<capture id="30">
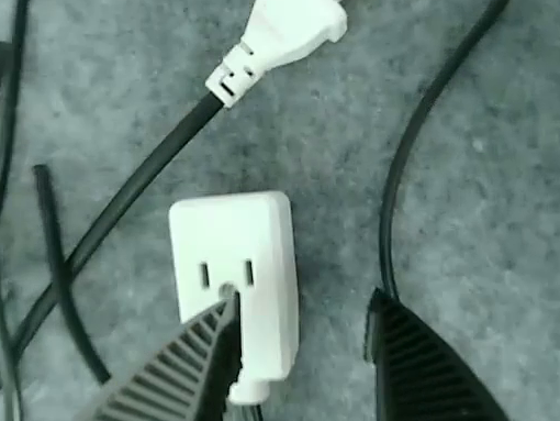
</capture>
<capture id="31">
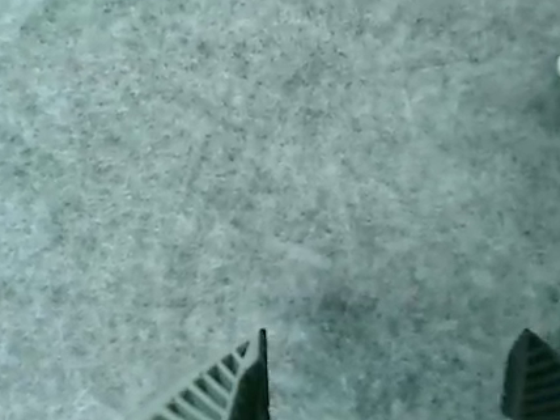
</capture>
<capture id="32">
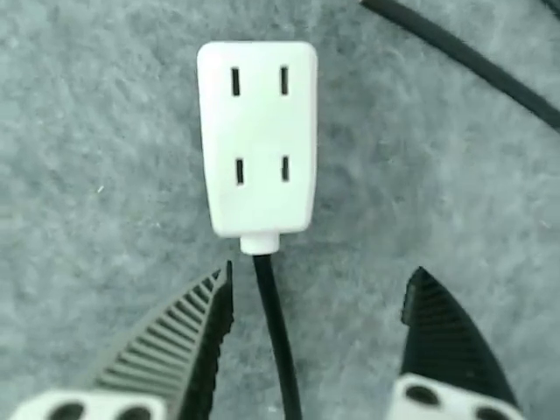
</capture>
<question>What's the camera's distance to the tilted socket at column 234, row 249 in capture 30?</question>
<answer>It's roughly 5.1 in from the lens.</answer>
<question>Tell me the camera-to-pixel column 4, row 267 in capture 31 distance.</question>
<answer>Somewhere near 6.3 in.</answer>
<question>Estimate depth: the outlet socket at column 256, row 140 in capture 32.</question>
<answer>It's 4.1 in away.</answer>
